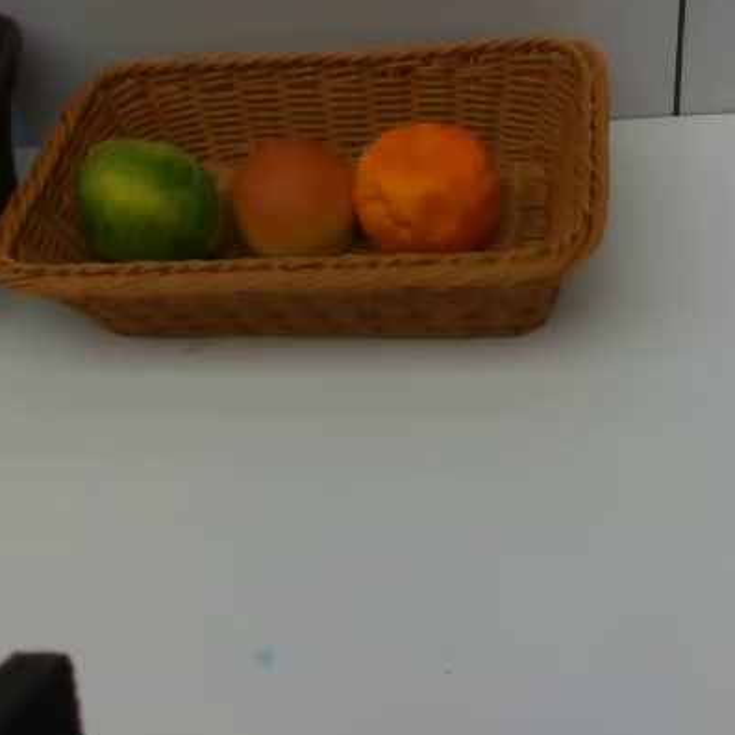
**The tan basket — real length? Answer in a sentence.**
Based on the photo, the length of the tan basket is estimated at 296 millimetres.

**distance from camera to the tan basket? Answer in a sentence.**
The image puts the tan basket at a depth of 520 millimetres.

